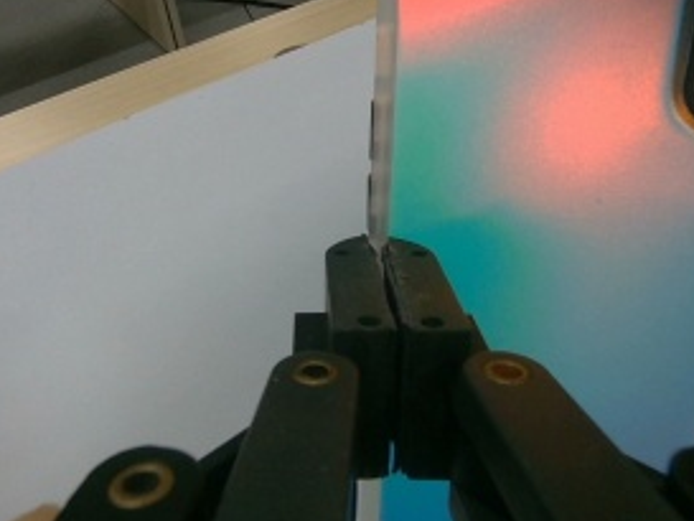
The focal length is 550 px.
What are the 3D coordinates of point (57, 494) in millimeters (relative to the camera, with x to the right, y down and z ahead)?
(-112, 90, 210)

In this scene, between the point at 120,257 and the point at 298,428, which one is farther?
the point at 120,257

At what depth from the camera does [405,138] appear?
11.6cm

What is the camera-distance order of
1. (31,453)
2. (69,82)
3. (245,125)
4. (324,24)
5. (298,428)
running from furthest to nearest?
(69,82), (324,24), (245,125), (31,453), (298,428)

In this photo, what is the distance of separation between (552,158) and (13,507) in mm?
225

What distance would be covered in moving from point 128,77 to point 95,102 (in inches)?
1.51

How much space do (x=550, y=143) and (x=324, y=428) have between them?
88 millimetres

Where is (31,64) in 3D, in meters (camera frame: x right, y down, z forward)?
(-1.031, -0.640, 1.745)

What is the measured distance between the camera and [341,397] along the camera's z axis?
0.07 m

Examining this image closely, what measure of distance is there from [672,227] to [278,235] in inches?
7.72

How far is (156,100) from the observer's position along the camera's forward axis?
0.42 metres

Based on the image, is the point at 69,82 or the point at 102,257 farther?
the point at 69,82

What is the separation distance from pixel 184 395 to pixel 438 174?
0.17m

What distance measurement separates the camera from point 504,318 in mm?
138

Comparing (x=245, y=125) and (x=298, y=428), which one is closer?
(x=298, y=428)

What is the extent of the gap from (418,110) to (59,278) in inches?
9.27

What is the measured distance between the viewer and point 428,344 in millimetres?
75

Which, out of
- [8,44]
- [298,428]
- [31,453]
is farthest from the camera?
[8,44]

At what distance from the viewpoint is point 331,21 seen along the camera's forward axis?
1.572ft

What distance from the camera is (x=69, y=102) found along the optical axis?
41.8 centimetres

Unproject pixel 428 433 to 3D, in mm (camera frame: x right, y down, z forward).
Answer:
(11, 24, 77)

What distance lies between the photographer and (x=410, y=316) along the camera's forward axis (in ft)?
0.26

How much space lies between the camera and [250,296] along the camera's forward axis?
26.9 centimetres
